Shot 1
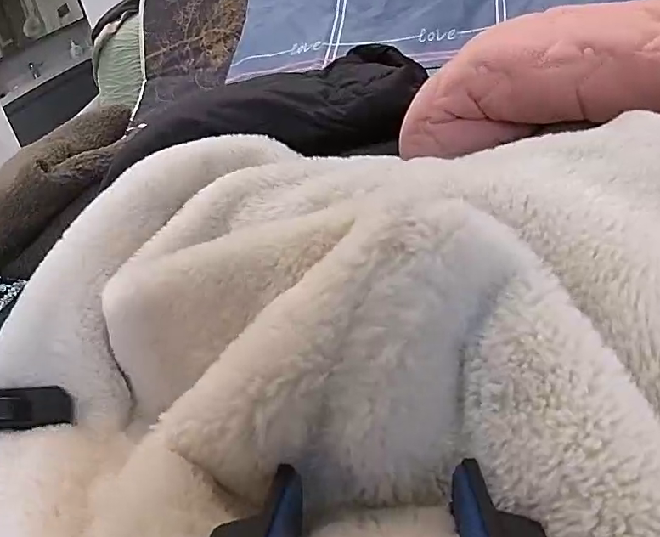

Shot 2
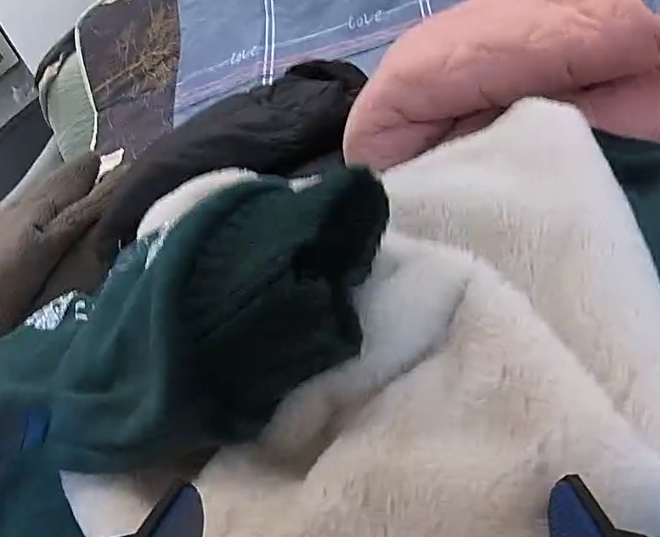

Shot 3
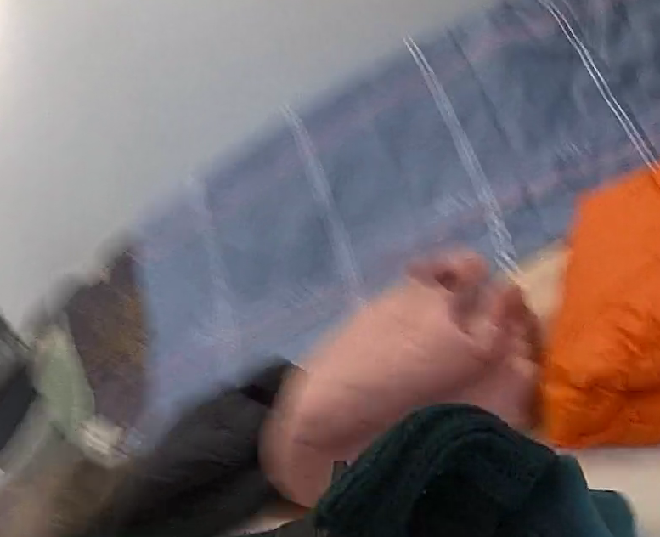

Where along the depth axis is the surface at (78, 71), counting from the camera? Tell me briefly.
The surface at (78, 71) appears at a camera distance of 136.9cm.
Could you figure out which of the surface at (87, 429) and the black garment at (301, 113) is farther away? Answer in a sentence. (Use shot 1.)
In terms of distance to the camera, between the surface at (87, 429) and the black garment at (301, 113) the larger belongs to the black garment at (301, 113).
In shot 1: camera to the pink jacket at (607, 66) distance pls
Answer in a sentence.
Looking through the camera, the pink jacket at (607, 66) is about 19.2cm away.
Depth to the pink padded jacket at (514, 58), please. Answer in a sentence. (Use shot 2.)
The pink padded jacket at (514, 58) appears at a camera distance of 24.5cm.
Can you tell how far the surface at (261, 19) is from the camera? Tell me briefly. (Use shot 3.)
The surface at (261, 19) appears at a camera distance of 120.6cm.
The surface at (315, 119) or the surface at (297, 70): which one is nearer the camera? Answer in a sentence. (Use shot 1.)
Of the surface at (315, 119) and the surface at (297, 70), the shallower in depth is the surface at (315, 119).
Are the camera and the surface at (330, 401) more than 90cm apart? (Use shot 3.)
nope
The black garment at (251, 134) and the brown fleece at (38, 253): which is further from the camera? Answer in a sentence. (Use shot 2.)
Between the black garment at (251, 134) and the brown fleece at (38, 253), the object deeper in the scene is the brown fleece.
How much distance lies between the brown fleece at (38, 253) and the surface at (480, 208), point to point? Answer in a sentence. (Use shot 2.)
From the brown fleece at (38, 253) to the surface at (480, 208) it is 40.3cm.
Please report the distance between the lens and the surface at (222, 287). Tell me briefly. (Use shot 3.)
Measured from the camera, the surface at (222, 287) is 116.6cm away.
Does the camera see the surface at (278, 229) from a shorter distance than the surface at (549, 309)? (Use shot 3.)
nope
